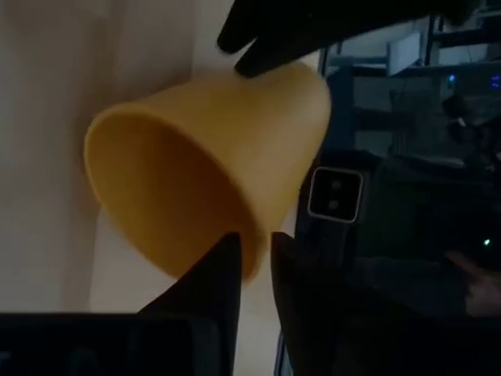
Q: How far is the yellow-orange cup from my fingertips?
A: 7.1 cm.
